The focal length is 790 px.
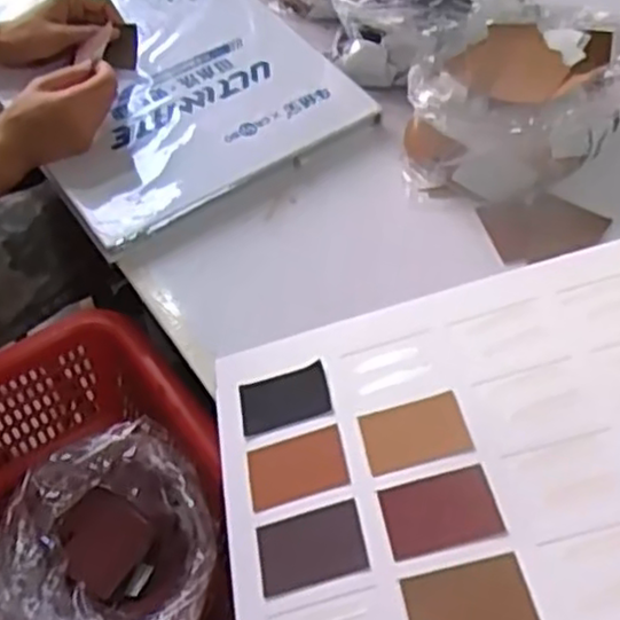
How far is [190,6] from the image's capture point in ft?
2.794

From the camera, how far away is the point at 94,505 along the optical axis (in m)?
0.695

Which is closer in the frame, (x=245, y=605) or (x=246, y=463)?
(x=245, y=605)

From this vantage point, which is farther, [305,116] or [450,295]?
[305,116]

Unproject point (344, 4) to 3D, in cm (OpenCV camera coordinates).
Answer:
(3.4, -29.9, 76.0)

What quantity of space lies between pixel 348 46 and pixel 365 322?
34.4cm

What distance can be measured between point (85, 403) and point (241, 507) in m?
0.313

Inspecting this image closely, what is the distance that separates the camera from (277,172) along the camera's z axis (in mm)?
735

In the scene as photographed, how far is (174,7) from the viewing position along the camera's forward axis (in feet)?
2.787

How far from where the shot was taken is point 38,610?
614 mm

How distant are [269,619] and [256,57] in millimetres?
548

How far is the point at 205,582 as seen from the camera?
25.15 inches

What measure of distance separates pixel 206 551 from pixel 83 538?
4.36 inches

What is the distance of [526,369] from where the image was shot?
1.782ft

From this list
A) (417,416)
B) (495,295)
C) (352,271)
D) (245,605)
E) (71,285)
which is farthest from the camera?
(71,285)

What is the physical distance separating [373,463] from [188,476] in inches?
8.37

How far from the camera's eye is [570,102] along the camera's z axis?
0.699m

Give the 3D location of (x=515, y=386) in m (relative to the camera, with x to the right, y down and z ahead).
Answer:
(0.136, 0.051, 0.538)

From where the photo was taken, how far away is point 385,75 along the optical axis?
78.6 centimetres

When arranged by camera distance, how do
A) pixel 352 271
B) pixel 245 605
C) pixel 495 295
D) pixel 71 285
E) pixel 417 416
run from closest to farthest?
pixel 245 605 → pixel 417 416 → pixel 495 295 → pixel 352 271 → pixel 71 285

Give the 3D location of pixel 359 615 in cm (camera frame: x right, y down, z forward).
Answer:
(2.8, 17.5, 46.3)

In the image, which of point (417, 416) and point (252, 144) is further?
point (252, 144)

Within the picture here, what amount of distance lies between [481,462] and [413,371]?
3.45 inches
